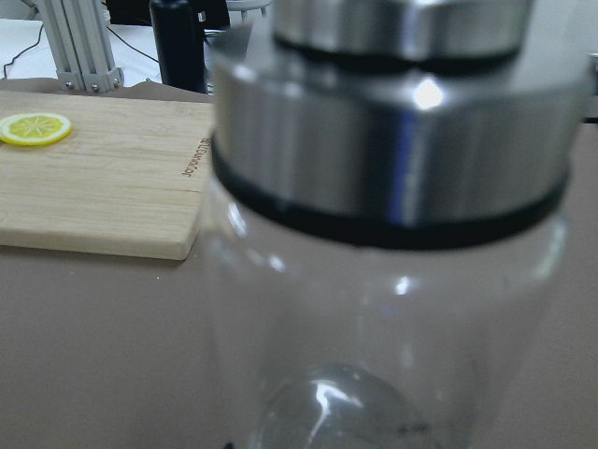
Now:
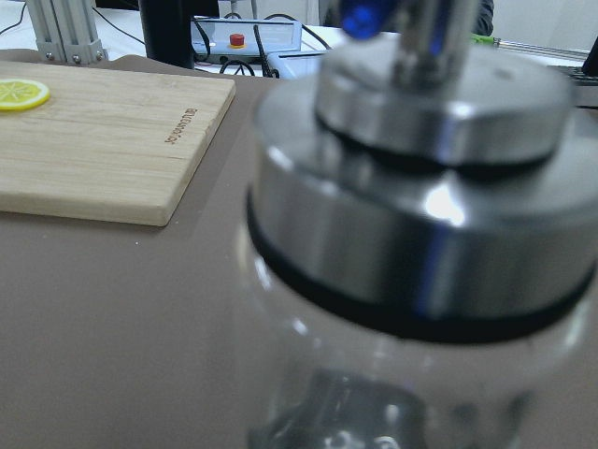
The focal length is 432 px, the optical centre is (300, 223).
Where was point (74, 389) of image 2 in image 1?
[105, 427]
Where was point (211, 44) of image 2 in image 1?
hidden
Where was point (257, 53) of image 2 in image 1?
hidden
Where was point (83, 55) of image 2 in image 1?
[101, 84]
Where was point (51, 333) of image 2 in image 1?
[82, 371]
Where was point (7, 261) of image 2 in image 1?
[37, 299]
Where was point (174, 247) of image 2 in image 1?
[193, 282]
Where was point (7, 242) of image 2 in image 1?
[38, 280]
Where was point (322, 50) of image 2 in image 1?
hidden
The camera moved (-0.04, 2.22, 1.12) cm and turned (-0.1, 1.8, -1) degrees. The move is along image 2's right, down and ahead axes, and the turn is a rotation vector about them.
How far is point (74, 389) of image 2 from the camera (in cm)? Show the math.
Same point in image 1: (105, 427)
Lens distortion: small
With the camera's turn undone = (105, 427) rotated by (0.1, -1.8, 1) degrees = (85, 426)
Shift in y = 426 - 389 = 37 px
Pixels from centre = 426 - 223 = 203 px
Depth = (focal length * move down - pixels from centre * move ahead) / shift = (432 * 2.22 - 203 * 1.12) / 37 = (959.04 - 227.36) / 37 = 731.68 / 37 = 19.8 cm
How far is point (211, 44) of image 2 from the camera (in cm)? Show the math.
Same point in image 1: hidden, so can't triangulate
Depth by eye ≈ 84.1 cm
